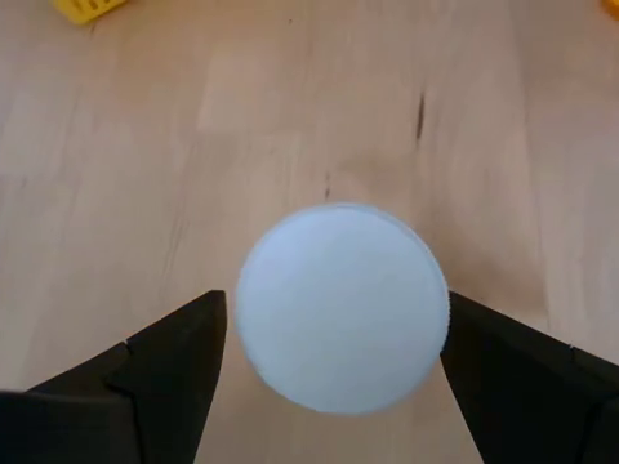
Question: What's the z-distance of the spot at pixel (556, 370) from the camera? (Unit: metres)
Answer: 0.066 m.

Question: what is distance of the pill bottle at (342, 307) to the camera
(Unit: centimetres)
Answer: 8.1 cm.

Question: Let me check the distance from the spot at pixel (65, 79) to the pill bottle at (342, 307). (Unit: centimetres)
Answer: 18.9 cm.

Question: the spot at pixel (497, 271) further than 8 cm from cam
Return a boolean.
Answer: True

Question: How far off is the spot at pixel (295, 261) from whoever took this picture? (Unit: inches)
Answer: 3.2 in.

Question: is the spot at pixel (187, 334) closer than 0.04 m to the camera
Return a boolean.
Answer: False

